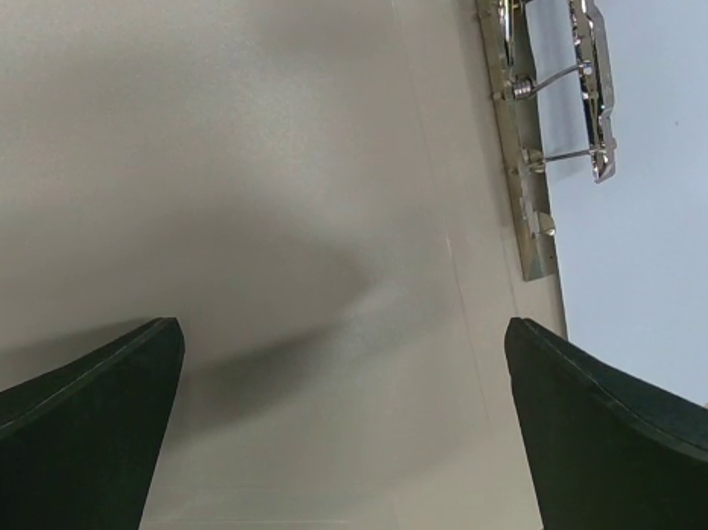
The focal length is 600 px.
The spot at pixel <84, 289> is how far from the camera?
(A) 68 millimeters
(B) 143 millimeters
(C) 32 millimeters
(D) 301 millimeters
(B) 143 millimeters
Quick check: how far is the spot at pixel <456, 41> from the spot at pixel <225, 307>?
(A) 103 millimeters
(B) 221 millimeters
(C) 151 millimeters
(A) 103 millimeters
If I'm looking through this camera, how far away is the spot at pixel <403, 333>?
(A) 518 millimeters
(B) 311 millimeters
(C) 187 millimeters
(C) 187 millimeters
Estimate the depth separation of the spot at pixel <660, 205> relative to the spot at pixel <594, 369>.
(A) 82 millimeters
(B) 126 millimeters
(B) 126 millimeters
